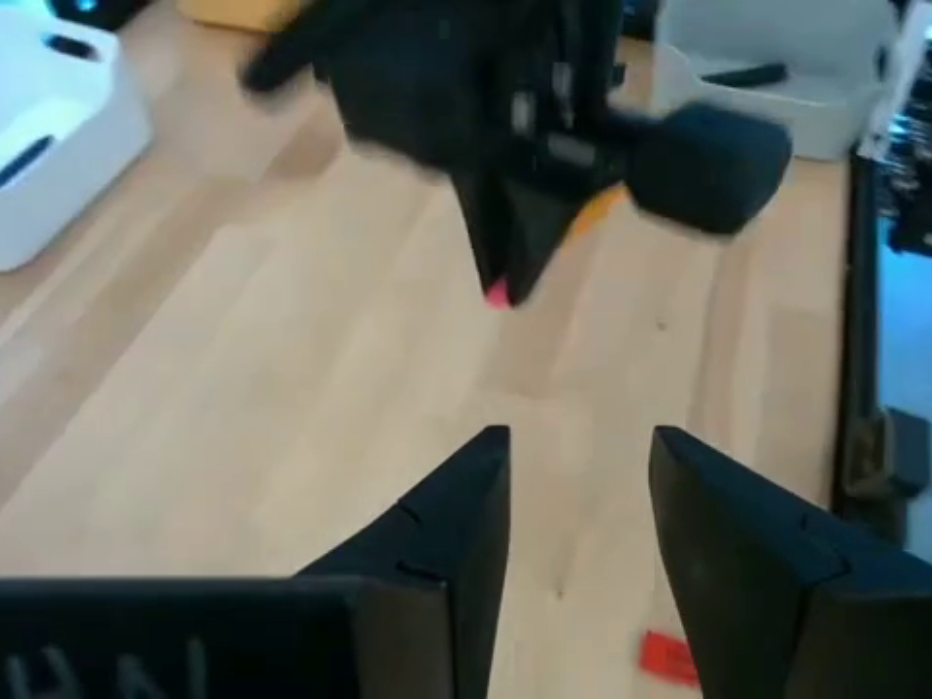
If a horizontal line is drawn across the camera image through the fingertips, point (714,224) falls above it.
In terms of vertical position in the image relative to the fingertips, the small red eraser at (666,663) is further down.
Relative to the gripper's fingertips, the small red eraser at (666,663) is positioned 6.7 cm to the right, 21.1 cm down and 16.0 cm forward.
